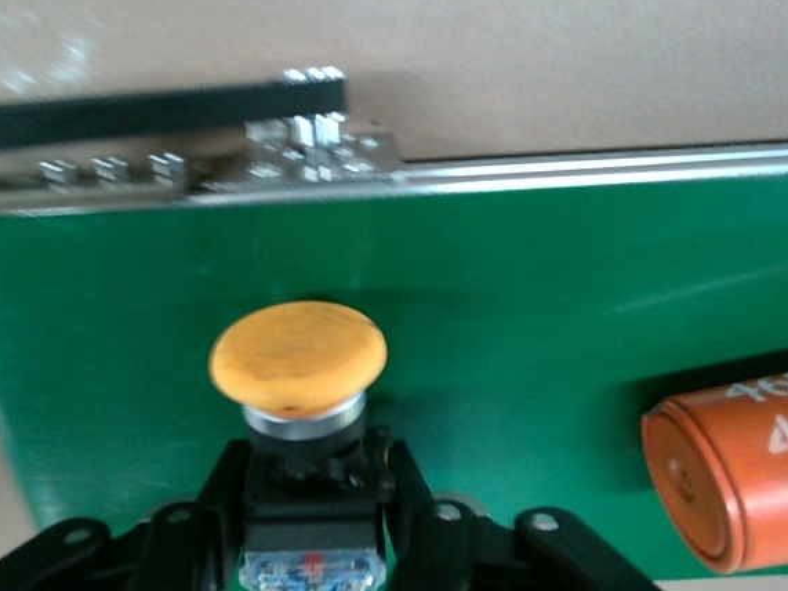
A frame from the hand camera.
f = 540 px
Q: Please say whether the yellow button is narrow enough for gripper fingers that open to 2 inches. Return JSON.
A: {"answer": true}
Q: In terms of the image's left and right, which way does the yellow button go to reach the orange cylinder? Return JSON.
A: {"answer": "right"}
